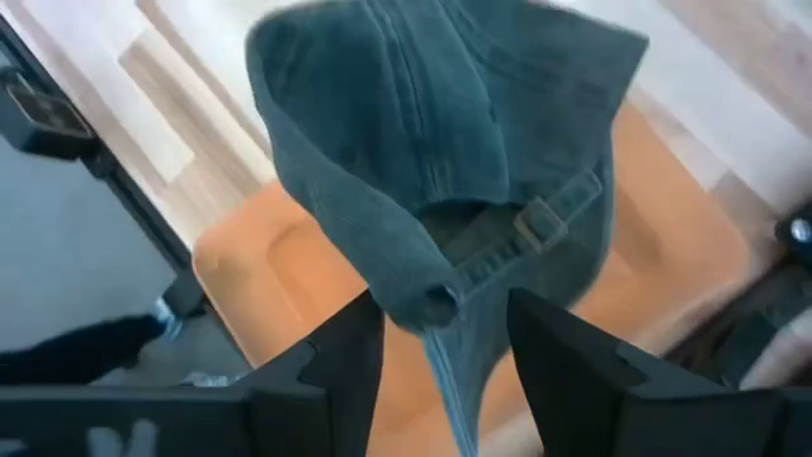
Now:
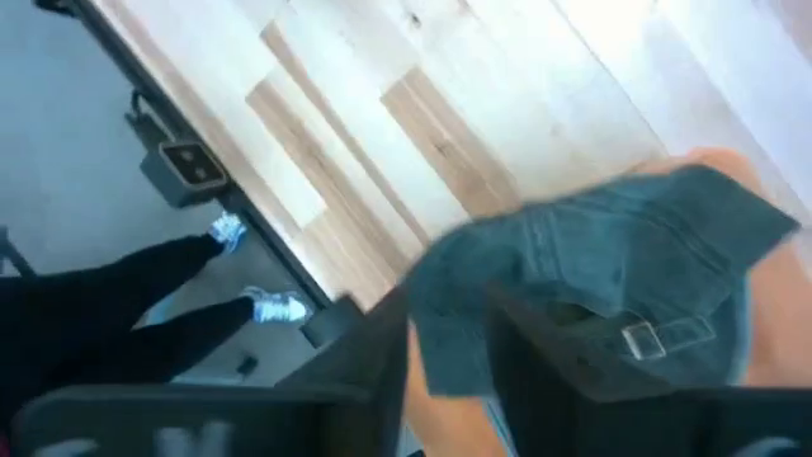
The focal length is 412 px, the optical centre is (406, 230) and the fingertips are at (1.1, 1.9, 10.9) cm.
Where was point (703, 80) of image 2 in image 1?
out of view
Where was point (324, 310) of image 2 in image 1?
[184, 269]
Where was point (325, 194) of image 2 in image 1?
[189, 139]
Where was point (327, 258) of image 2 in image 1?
[190, 204]
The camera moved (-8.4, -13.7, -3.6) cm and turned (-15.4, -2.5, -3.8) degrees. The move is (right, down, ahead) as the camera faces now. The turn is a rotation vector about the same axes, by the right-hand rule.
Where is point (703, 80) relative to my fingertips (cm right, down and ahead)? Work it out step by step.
In image 1: out of view, so can't triangulate
Estimated depth ≈ 26.3 cm
Right of the camera ≈ 19.2 cm
Down from the camera ≈ -9.7 cm
From the fingertips = (right, down, depth) - fingertips = (19.2, -9.7, 26.3) - (1.1, 1.9, 10.9) = (18.1, -11.6, 15.4) cm
Would closing now pinch that exact spot? no
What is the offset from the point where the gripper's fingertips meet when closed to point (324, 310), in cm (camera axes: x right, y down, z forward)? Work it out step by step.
In image 1: (184, 269)
Lens distortion: small
Without the rotation = (184, 269) rotated by (15.4, 2.5, 3.8) degrees = (205, 144)
Shift in y = 144 - 310 = -166 px
Pixels from centre = 144 - 230 = -86 px
Depth = (focal length * move down - pixels from centre * move ahead) / shift = (412 * (-13.7) - (-86) * (-3.6)) / (-166) = (-5644.4 - 309.6) / (-166) = -5954 / (-166) = 35.9 cm
Right of the camera = (x - centre x) * depth / focal length = (324 - 406) * 35.9 / 412 = -7.1 cm
Down from the camera = (y - centre y) * depth / focal length = (310 - 230) * 35.9 / 412 = 7.0 cm
From the fingertips = (right, down, depth) - fingertips = (-7.1, 7.0, 35.9) - (1.1, 1.9, 10.9) = (-8.2, 5.1, 25.0) cm
Would closing now pinch that exact spot? no
